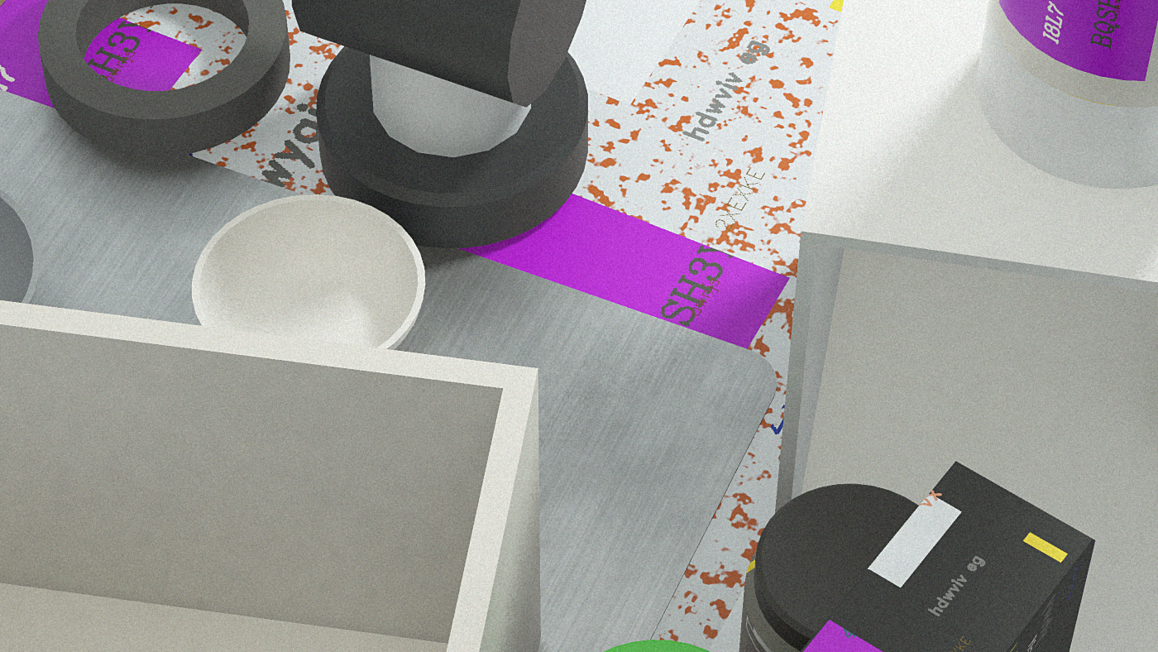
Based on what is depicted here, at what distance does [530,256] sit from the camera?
1.325 metres

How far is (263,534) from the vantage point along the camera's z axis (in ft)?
3.805

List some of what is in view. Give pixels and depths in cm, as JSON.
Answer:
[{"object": "bowl", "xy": [312, 273], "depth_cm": 131.1}]

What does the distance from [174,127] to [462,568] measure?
0.288 metres

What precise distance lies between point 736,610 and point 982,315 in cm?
17.8

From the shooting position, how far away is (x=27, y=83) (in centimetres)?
138.6

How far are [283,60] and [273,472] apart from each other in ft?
0.980

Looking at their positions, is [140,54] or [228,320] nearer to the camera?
[228,320]

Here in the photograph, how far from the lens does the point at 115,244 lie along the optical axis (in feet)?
4.352

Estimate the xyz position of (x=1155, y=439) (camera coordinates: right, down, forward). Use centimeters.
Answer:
(23.3, 4.6, 125.9)

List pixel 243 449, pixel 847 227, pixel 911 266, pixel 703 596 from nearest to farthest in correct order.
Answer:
1. pixel 847 227
2. pixel 243 449
3. pixel 703 596
4. pixel 911 266

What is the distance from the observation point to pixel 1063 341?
1290mm

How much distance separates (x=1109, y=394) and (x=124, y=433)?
0.409 m

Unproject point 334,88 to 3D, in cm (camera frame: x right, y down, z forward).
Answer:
(-10.5, -10.2, 133.5)

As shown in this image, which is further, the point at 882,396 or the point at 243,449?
the point at 882,396

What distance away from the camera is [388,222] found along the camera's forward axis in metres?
1.296

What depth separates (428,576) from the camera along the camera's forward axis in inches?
45.85

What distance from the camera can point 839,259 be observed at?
1.286 metres
